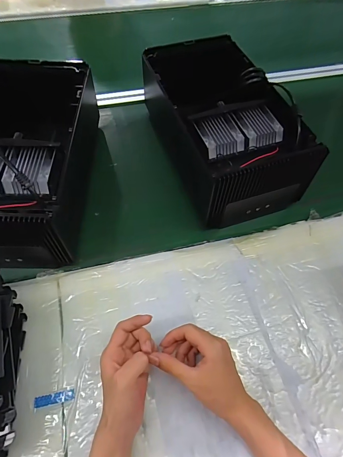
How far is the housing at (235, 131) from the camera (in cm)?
56.3
